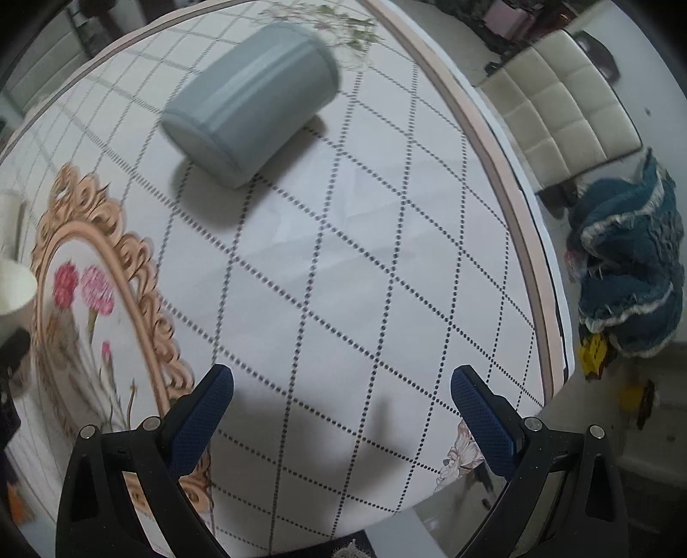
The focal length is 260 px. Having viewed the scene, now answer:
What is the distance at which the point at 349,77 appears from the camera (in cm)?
19.0

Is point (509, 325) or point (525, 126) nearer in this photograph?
point (509, 325)

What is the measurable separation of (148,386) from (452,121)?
1.172 ft

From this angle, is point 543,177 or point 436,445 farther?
point 543,177

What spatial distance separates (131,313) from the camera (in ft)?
0.498

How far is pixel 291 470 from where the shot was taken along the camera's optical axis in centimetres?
17.0

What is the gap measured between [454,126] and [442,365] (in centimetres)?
22.5

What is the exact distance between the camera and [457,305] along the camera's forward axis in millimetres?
199

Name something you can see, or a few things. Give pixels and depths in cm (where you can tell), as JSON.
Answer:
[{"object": "blue cloth", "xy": [631, 266]}, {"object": "cream chair", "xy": [558, 107]}, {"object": "grey mug", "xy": [253, 103], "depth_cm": 10.8}]

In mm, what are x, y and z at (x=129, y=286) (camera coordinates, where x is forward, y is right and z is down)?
(152, -159, -4)

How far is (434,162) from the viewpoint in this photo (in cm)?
20.1

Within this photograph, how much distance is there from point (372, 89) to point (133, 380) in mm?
322

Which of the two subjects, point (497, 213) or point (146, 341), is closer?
point (146, 341)

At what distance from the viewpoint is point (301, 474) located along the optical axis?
171 millimetres

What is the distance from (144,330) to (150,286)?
3.3cm

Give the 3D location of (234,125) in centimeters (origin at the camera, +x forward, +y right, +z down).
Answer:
(10.7, -5.5, -8.5)

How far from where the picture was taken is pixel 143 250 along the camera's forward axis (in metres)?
0.155

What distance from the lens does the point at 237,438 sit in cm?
16.3
